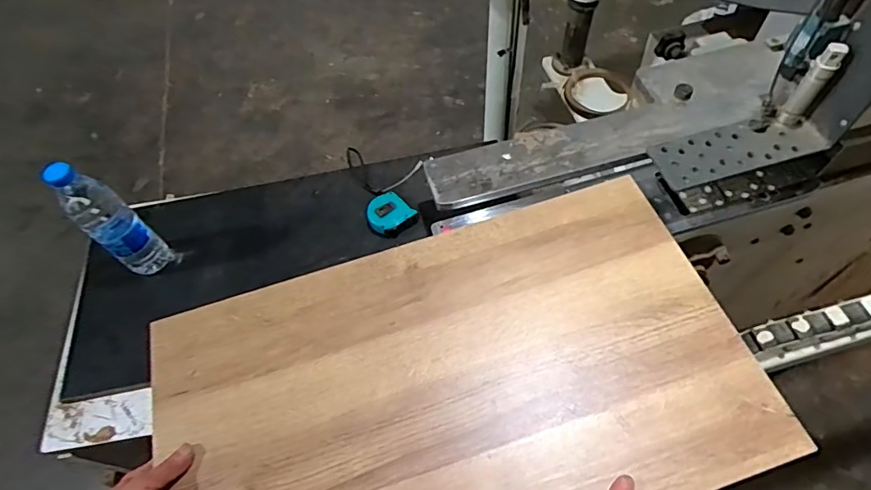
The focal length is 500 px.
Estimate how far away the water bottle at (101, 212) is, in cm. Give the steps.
Endpoints: (49, 163), (159, 271)
Physical size ~ 21.4 cm
Size in the image = sqrt((159 - 49)**2 + (271 - 163)**2) = 154 px
Depth = focal length * physical size / size in the image = 500 * 21.4 / 154 = 69.5 cm
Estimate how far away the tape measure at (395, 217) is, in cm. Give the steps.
Endpoints: (372, 199), (406, 228)
Physical size ~ 7.2 cm
Size in the image = sqrt((406 - 372)**2 + (228 - 199)**2) = 45 px
Depth = focal length * physical size / size in the image = 500 * 7.2 / 45 = 80.0 cm
